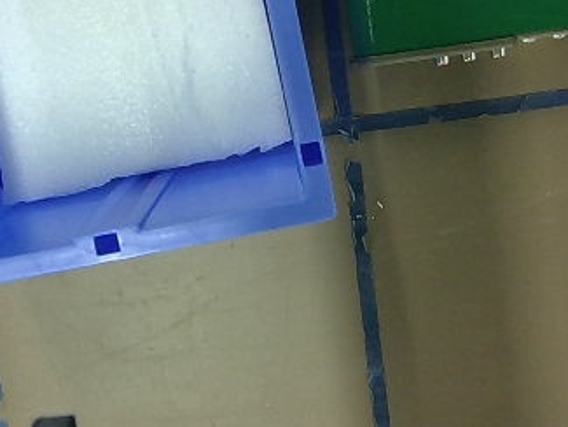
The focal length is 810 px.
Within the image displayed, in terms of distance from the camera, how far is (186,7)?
0.431 meters

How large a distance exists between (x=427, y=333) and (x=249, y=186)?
17.9cm

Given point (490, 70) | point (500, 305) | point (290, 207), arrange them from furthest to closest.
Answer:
point (500, 305) > point (490, 70) > point (290, 207)

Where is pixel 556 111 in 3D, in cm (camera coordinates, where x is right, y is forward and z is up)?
(16.1, 48.1, 6.1)

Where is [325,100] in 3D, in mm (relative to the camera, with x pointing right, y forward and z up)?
(25, 478, 67)

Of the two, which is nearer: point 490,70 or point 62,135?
point 62,135

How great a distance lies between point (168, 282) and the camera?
0.503m

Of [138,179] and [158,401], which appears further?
[158,401]

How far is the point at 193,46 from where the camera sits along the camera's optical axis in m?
0.436

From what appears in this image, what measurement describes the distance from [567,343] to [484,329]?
51 mm

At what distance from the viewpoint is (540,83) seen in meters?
0.477

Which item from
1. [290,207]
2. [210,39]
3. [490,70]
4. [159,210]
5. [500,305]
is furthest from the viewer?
[500,305]

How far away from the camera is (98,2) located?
0.430m

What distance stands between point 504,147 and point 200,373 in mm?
232

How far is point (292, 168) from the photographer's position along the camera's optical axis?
414mm

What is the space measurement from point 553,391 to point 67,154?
0.329 meters

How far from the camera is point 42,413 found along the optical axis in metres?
0.522

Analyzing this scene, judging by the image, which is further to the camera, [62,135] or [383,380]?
[383,380]

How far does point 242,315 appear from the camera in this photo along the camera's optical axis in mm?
508

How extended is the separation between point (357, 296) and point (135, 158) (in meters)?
0.162

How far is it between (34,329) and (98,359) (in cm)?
4.4

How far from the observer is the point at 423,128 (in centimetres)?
48.3

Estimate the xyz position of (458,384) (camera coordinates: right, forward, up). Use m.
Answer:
(0.108, 0.520, -0.105)
